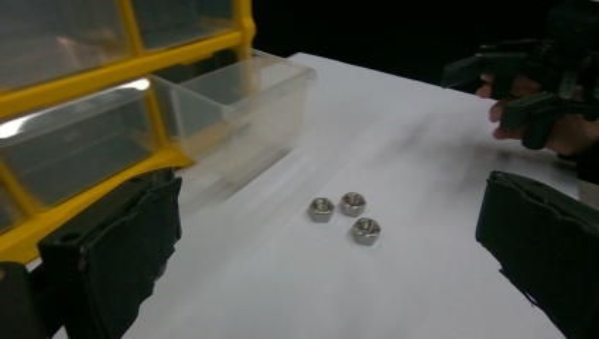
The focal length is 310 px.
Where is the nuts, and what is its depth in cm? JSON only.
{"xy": [353, 204], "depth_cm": 29.9}
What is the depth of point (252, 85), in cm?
34.8
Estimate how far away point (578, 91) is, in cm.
26.8
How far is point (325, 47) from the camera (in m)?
0.694
